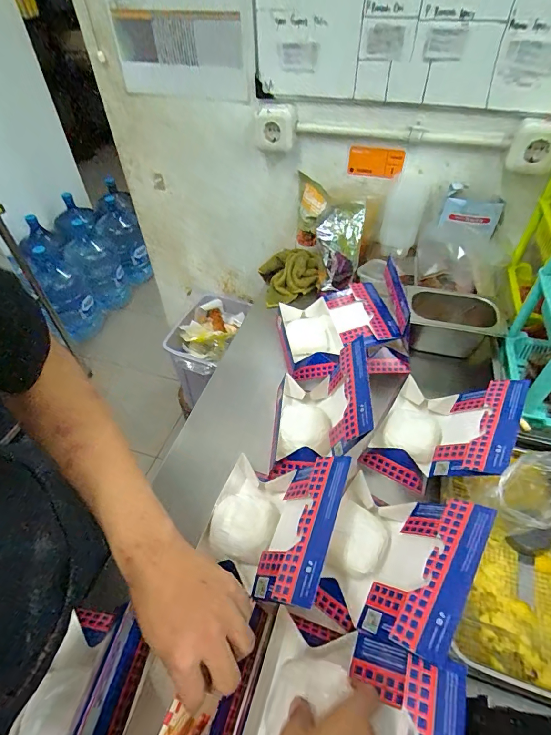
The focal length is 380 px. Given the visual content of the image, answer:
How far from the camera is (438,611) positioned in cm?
37.0

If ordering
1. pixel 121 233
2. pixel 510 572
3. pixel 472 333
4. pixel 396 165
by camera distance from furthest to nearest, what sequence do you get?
pixel 121 233 > pixel 396 165 > pixel 472 333 > pixel 510 572

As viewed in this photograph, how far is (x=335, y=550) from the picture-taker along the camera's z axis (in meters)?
0.497

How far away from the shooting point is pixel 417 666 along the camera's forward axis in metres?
0.368

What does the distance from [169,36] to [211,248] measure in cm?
47.4

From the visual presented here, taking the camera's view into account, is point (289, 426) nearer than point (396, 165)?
Yes

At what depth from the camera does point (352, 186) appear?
0.870m

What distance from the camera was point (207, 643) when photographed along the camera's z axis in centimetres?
29.7

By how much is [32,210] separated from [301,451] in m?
2.177

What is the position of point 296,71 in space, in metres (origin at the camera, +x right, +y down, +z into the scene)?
(0.041, -0.576, 0.739)

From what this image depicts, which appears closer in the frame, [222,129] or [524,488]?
[524,488]

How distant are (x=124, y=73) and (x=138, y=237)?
1427 mm

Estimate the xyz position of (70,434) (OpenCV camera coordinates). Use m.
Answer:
(-0.187, 0.061, 0.346)

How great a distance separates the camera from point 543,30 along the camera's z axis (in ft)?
1.951

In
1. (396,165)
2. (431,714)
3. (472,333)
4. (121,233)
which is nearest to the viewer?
(431,714)

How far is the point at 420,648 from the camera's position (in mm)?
356

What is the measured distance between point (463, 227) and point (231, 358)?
2.788 ft

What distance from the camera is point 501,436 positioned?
1.620ft

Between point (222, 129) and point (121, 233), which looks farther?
point (121, 233)

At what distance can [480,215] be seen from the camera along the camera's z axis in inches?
30.89

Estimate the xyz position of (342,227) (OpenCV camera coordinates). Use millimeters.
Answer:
(138, -289, 784)

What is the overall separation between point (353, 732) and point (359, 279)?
28.12 inches

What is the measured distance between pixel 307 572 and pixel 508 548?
305mm
